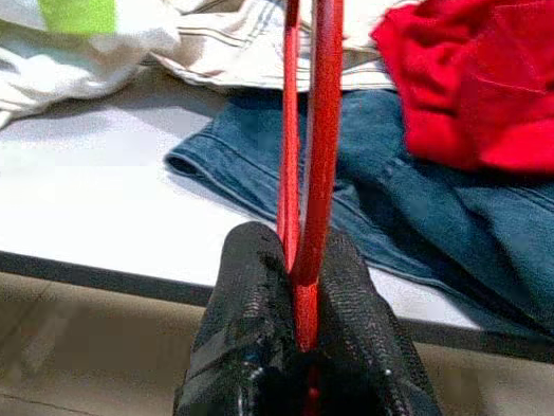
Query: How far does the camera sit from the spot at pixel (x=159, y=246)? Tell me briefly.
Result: Looking through the camera, the spot at pixel (x=159, y=246) is about 22.5 cm away.
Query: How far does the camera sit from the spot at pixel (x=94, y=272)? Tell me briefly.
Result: Looking through the camera, the spot at pixel (x=94, y=272) is about 20.8 cm away.
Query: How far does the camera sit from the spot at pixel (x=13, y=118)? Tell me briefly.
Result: Looking through the camera, the spot at pixel (x=13, y=118) is about 32.0 cm away.
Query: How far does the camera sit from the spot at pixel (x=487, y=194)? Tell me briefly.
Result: Looking through the camera, the spot at pixel (x=487, y=194) is about 19.9 cm away.
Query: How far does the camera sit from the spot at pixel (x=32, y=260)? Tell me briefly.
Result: Looking through the camera, the spot at pixel (x=32, y=260) is about 20.8 cm away.
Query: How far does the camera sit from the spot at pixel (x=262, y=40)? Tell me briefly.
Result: Looking through the camera, the spot at pixel (x=262, y=40) is about 37.1 cm away.
